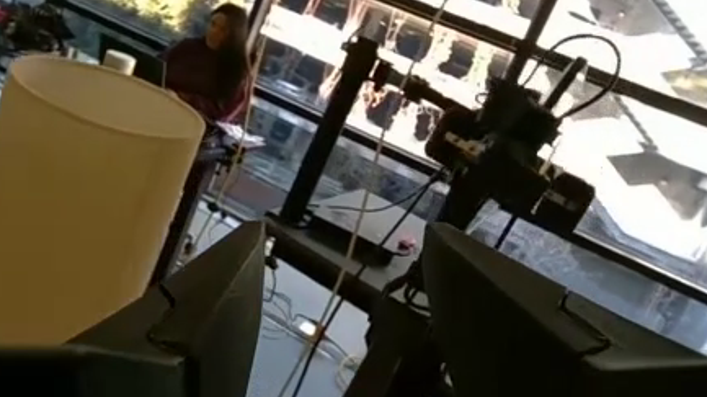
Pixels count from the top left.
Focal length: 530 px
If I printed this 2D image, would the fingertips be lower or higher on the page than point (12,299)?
Higher.
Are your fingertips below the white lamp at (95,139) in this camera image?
Yes.
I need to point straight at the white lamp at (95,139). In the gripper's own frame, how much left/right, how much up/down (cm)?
Left by 14.8cm, down by 6.0cm.
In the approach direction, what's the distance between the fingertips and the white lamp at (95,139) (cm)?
24.8cm.
